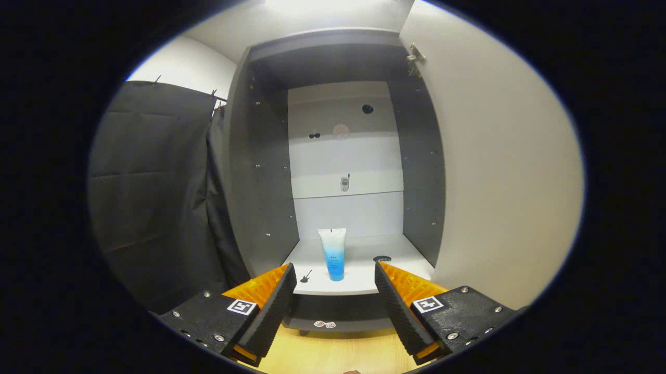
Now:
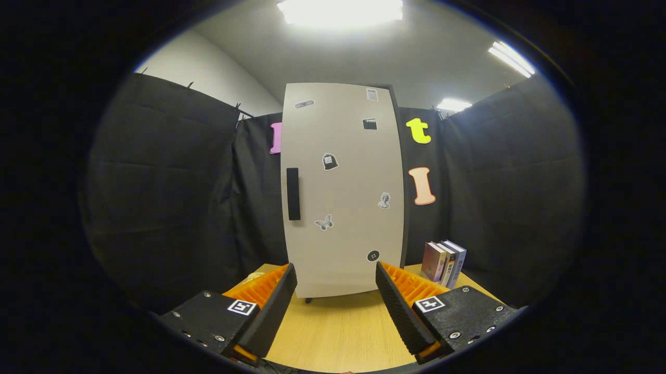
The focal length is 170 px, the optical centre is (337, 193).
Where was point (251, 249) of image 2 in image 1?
[235, 259]
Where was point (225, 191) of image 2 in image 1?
[199, 193]
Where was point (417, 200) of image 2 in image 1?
hidden
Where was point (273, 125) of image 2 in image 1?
hidden
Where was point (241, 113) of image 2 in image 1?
[218, 100]
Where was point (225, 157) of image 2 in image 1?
[198, 151]
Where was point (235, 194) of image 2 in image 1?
[212, 196]
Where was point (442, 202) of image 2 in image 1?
hidden
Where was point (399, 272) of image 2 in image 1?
on the gripper
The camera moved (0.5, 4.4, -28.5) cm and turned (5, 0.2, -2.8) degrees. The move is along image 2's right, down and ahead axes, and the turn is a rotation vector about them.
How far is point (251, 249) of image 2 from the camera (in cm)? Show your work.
Same point in image 1: (235, 259)
Lens distortion: too large to triangulate
Depth by eye ≈ 103.2 cm
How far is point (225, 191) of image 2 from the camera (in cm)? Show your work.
Same point in image 1: (199, 193)
Lens distortion: too large to triangulate
Depth by eye ≈ 103.1 cm
